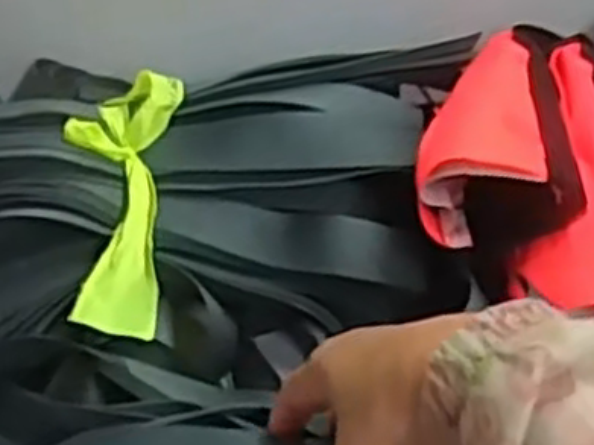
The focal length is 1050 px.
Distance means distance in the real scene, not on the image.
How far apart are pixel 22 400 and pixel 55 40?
320 mm

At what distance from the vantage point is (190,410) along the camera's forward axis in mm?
562

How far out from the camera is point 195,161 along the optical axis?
0.670 metres

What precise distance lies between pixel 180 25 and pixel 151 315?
31.6 centimetres

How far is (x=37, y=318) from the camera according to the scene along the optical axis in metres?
0.630

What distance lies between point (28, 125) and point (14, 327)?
13.4 cm

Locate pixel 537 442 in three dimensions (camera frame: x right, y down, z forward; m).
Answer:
(0.074, 0.067, 0.343)

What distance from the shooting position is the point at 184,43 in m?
0.817

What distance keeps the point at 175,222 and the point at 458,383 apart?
31.5 cm

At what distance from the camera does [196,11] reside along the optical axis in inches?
31.90

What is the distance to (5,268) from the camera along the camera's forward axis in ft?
2.128

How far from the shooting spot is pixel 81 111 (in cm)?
69.1

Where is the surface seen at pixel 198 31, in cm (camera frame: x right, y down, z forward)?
(-7.9, -15.1, 81.6)

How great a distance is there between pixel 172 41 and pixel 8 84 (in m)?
0.132

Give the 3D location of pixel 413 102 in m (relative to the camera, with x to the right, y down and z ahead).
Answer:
(0.079, -0.083, 0.726)

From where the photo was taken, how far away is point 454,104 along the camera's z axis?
2.148ft

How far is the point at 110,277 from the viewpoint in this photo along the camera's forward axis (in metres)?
0.598
